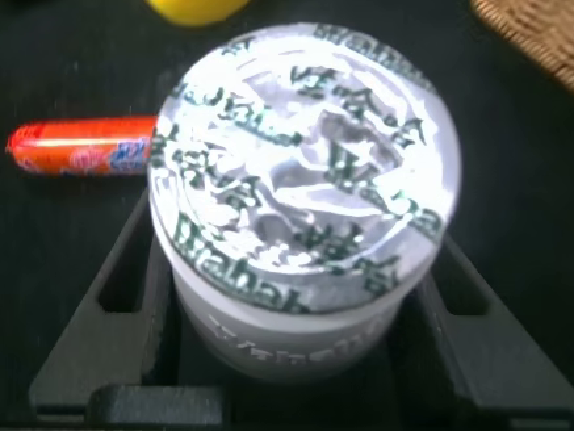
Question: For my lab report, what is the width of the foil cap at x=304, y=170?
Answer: For the foil cap at x=304, y=170, the width is 50 mm.

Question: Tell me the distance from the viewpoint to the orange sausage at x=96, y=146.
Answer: The distance between the lens and the orange sausage at x=96, y=146 is 216 mm.

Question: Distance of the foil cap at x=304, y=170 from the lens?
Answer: The foil cap at x=304, y=170 has a depth from the camera of 67 mm.

